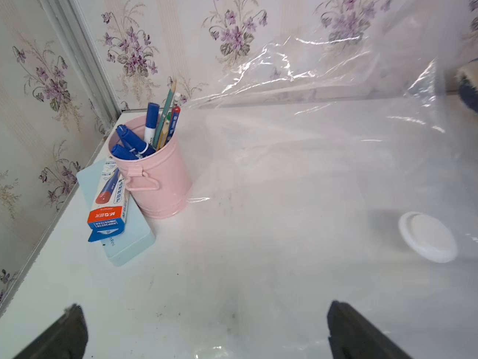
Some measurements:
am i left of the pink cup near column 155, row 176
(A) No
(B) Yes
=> A
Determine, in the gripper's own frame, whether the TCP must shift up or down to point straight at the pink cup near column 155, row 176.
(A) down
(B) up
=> A
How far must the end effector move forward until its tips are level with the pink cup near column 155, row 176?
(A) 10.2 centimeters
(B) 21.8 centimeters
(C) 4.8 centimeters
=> B
